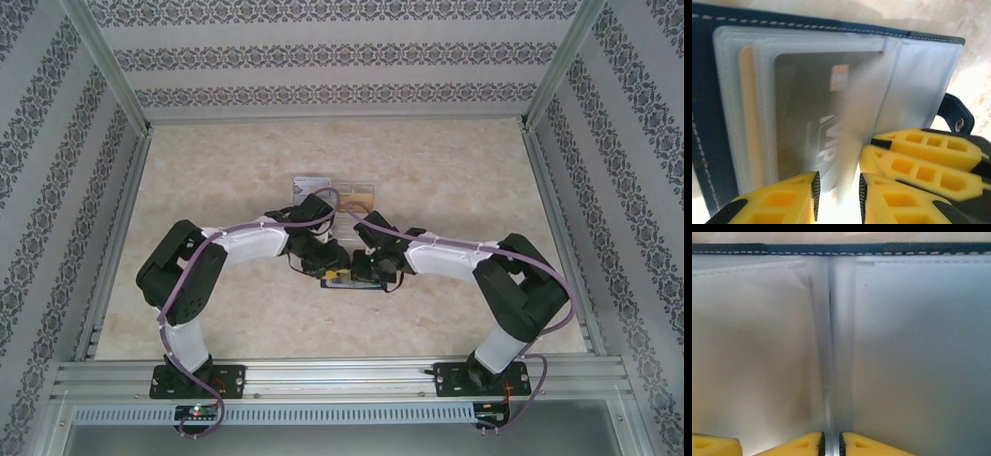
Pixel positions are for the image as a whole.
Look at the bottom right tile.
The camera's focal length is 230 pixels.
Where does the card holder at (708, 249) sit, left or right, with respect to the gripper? left
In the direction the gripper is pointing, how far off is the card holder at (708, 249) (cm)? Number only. 3.0
